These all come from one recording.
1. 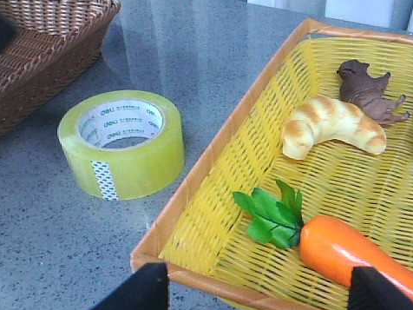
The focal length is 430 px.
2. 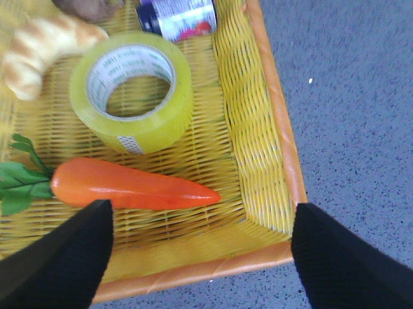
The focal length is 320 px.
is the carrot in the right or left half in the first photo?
right
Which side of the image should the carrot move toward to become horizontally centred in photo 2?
right
